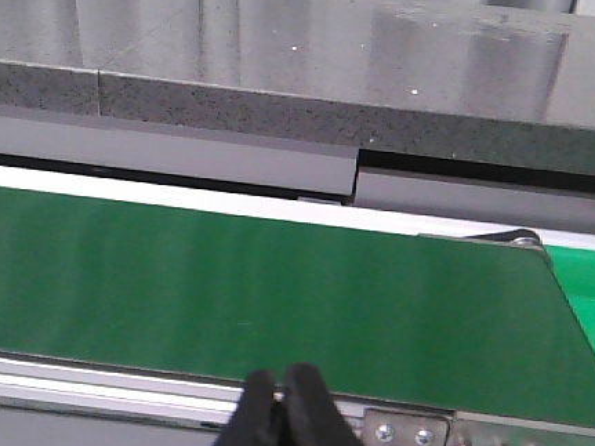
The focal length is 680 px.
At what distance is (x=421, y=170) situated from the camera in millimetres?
599

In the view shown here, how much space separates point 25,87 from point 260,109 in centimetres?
19.4

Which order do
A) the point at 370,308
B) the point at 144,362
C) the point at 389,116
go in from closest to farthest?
the point at 144,362 < the point at 370,308 < the point at 389,116

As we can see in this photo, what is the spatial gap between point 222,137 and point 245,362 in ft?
1.067

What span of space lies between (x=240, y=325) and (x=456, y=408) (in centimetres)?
10.0

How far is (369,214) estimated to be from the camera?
592 millimetres

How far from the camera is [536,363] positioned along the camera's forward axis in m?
0.308

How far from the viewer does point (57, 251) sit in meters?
0.351

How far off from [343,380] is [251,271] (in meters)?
0.091

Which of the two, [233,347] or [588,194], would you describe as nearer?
[233,347]

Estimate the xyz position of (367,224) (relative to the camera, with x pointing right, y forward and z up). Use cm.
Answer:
(5.9, 57.3, -0.1)

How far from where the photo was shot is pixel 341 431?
89mm

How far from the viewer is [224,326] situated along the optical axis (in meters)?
0.310

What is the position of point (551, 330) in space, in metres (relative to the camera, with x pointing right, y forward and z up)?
(0.122, 0.332, -0.052)

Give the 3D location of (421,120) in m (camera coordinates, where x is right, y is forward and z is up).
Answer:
(0.100, 0.553, 0.082)

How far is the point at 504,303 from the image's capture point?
0.352 metres

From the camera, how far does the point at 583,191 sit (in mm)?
596

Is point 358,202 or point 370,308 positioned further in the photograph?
point 358,202

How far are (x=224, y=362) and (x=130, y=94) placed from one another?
332 mm

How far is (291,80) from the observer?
1.922ft

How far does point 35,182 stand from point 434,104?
34.1cm

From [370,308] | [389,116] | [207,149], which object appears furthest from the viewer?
[207,149]

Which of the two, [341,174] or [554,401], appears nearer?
[554,401]
